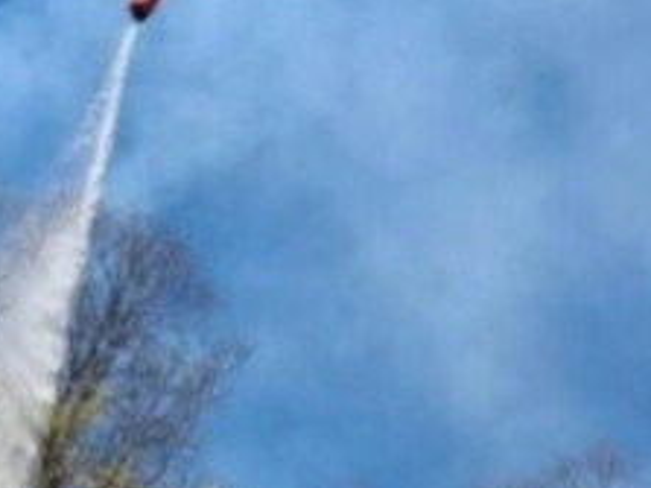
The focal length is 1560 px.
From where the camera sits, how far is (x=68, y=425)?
21408mm

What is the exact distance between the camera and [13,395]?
21.6m

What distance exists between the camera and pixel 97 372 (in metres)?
22.2

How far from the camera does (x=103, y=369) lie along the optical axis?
22300 millimetres

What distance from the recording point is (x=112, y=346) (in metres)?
22.6

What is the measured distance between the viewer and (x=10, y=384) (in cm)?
2167

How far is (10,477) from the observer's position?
69.0ft
